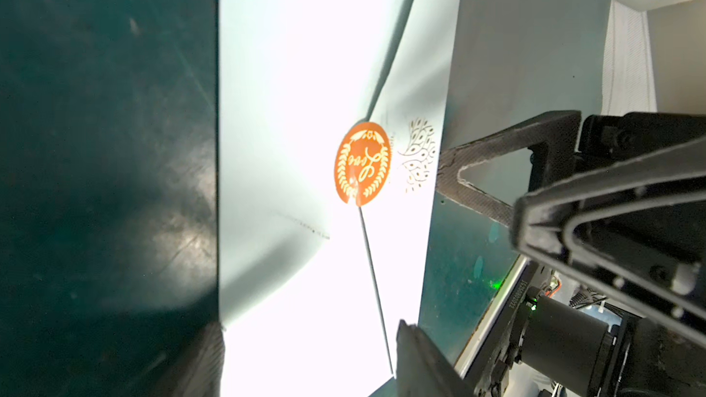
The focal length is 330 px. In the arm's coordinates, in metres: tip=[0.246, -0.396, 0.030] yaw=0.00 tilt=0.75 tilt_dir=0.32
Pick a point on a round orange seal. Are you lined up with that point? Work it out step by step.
Round orange seal: at (364, 151)
Where the gripper would land if lowered straight down: (274, 306)
Error right in the picture ≈ 0.043 m
Error up in the picture ≈ 0.044 m
Picture right, in the arm's axes = (cos(yaw), sin(yaw)) = (cos(0.00), sin(0.00)) = (1.000, 0.000)
Picture up, in the arm's axes = (-sin(yaw), cos(yaw)) = (0.000, 1.000)
Move = error right · picture right + error up · picture up = 0.043 · (1.000, 0.000) + 0.044 · (0.000, 1.000) = (0.043, 0.044) m
Target = tip + move = (0.246, -0.396) + (0.043, 0.044) = (0.289, -0.352) m
Distance to move = √(0.043² + 0.044²) = 0.062 m
Lined up (within 0.02 m)? 0.062 ≥ 0.02, so no
